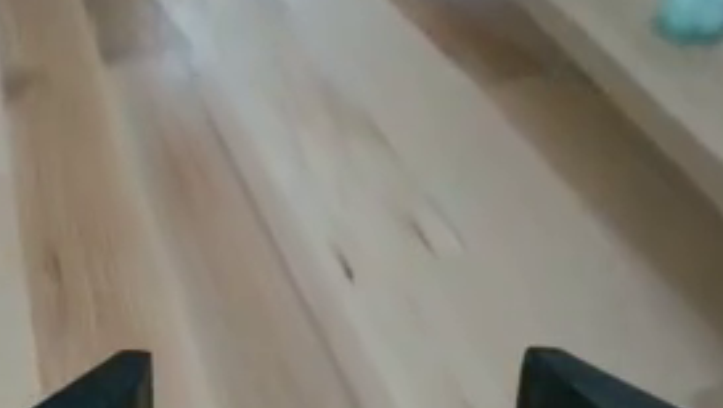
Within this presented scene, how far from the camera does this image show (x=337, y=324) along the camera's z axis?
243 mm

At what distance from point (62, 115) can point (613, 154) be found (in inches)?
8.13

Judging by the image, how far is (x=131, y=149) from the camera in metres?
0.312

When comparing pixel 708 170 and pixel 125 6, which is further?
pixel 125 6

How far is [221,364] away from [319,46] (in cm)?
17.6

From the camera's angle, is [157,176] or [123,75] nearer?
[157,176]

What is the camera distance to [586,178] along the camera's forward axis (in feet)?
0.961

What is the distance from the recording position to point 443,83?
341 millimetres

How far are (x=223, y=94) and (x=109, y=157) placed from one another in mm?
56

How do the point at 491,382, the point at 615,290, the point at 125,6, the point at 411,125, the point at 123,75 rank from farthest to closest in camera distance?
the point at 125,6 → the point at 123,75 → the point at 411,125 → the point at 615,290 → the point at 491,382

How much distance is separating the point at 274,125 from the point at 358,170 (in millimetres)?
43

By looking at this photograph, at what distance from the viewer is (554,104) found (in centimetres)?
32.7

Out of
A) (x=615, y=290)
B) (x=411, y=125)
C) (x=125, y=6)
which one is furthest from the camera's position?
(x=125, y=6)

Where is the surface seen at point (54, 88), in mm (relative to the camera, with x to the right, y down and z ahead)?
(-128, -48, 347)

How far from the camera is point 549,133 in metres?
0.314

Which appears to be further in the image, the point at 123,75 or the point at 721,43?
the point at 123,75

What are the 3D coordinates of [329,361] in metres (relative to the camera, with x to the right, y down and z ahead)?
(-0.009, 0.043, 0.233)

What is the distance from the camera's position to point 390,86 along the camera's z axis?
0.341 metres

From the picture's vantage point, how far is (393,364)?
0.232 meters

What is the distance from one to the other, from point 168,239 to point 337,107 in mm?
92

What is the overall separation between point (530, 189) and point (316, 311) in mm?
87

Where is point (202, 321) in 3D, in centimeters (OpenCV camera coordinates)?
(-4.7, 3.4, 24.4)

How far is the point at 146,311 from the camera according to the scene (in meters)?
0.248
